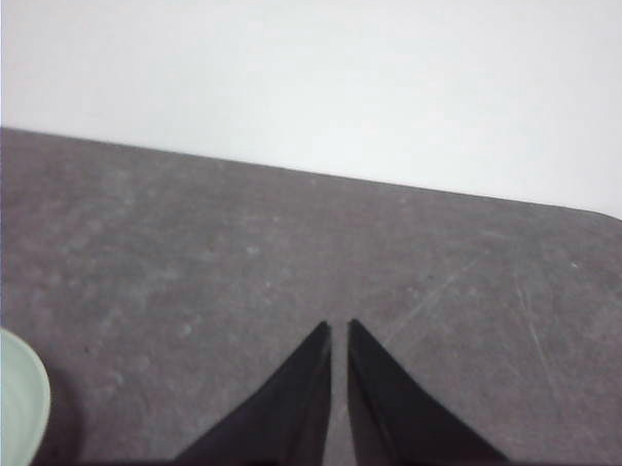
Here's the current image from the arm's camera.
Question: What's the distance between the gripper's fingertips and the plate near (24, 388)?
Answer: 9.1 inches

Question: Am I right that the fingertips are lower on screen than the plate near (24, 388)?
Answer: no

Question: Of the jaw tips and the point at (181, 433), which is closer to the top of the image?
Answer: the jaw tips

